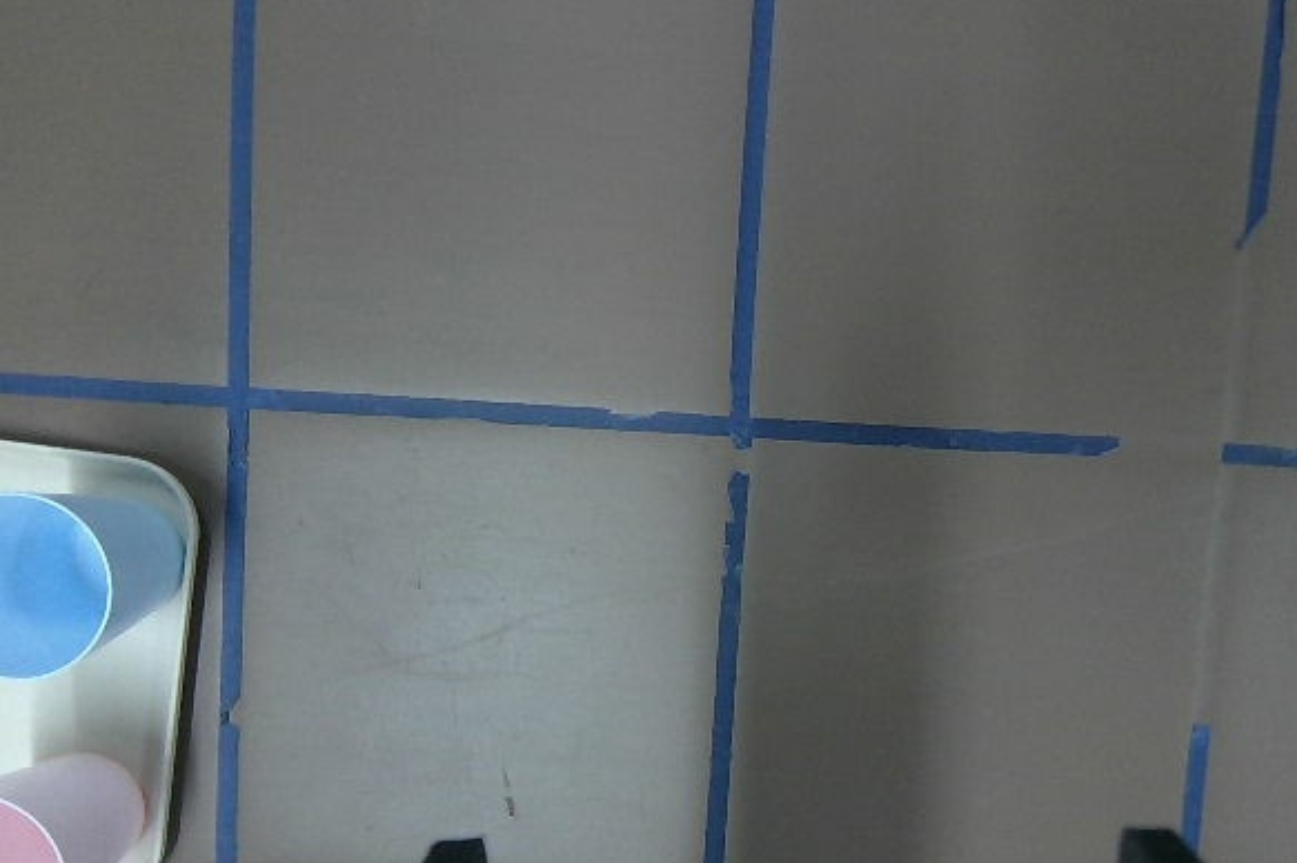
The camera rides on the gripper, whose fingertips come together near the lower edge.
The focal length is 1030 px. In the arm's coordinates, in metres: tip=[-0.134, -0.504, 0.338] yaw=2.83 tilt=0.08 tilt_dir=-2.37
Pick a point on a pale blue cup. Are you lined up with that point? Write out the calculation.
Pale blue cup: at (116, 566)
Spot straight below the gripper: (722, 575)
Gap right in the picture ~ -0.249 m
Gap up in the picture ~ 0.021 m
Picture right, in the arm's axes = (cos(yaw), sin(yaw)) = (cos(2.83), sin(2.83)) = (-0.952, 0.307)
Picture up, in the arm's axes = (-sin(yaw), cos(yaw)) = (-0.307, -0.952)
Move = gap right * picture right + gap up * picture up = -0.249 * (-0.952, 0.307) + 0.021 * (-0.307, -0.952) = (0.231, -0.096) m
Goal = tip + move = (-0.134, -0.504) + (0.231, -0.096) = (0.097, -0.600) m
Distance to move = sqrt(0.231**2 + (-0.096)**2) = 0.250 m
Lined up (within 0.02 m)? 0.250 >= 0.02, so no
